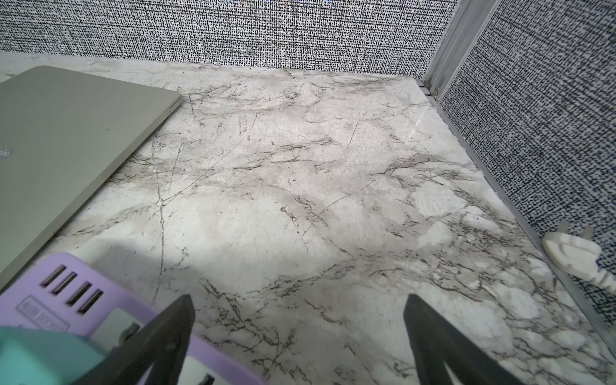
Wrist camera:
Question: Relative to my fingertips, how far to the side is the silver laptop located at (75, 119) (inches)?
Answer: 10 inches to the left

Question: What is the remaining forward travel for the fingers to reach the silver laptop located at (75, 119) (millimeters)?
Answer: ~183 millimeters

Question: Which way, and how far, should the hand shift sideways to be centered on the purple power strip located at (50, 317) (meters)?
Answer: 0.14 meters to the left

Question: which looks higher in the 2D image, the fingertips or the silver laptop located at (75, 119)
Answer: the silver laptop located at (75, 119)

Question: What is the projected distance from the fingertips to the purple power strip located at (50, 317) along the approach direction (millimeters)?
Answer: ~13 millimeters

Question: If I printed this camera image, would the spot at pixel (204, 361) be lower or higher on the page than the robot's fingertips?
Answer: lower

